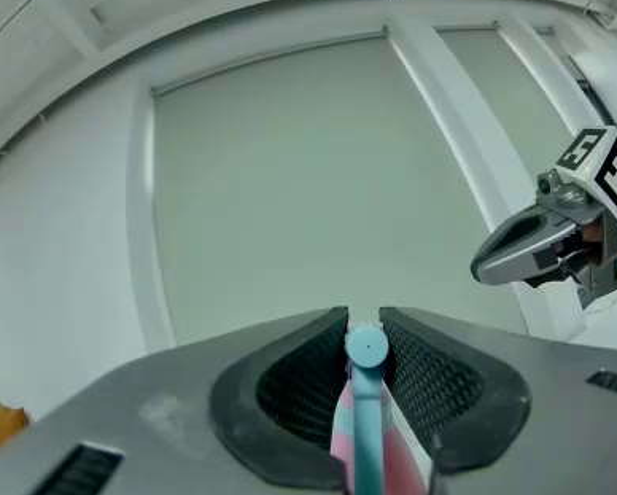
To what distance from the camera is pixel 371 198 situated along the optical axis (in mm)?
952

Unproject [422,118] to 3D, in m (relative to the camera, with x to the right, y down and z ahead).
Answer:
(0.528, -0.602, 0.934)

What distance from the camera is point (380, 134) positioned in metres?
0.96

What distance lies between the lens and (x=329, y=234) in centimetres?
97.1

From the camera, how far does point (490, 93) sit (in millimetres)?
886

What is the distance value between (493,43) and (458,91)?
801 millimetres

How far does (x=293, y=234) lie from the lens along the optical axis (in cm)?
99.3

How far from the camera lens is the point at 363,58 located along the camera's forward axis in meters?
0.99

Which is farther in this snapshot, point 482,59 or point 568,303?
point 482,59

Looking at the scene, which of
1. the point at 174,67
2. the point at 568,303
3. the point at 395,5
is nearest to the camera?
the point at 568,303

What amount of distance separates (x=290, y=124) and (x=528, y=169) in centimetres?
123.0

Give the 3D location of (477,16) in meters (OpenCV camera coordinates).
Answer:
(1.025, -1.433, 0.820)

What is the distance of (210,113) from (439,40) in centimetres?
125.8

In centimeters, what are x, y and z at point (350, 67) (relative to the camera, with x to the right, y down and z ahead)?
(18.6, -91.7, 99.7)

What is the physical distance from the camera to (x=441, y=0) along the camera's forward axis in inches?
30.60

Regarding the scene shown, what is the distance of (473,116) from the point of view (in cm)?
75.7

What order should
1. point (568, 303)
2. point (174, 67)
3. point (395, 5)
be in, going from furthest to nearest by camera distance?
point (174, 67) → point (395, 5) → point (568, 303)

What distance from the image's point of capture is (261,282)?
100.5 cm

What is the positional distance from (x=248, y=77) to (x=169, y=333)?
4.209 ft

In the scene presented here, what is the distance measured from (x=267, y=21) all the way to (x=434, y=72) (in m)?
0.88

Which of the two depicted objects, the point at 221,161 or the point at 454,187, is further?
the point at 221,161

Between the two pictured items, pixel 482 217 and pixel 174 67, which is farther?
pixel 174 67

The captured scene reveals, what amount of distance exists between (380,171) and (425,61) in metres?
0.61
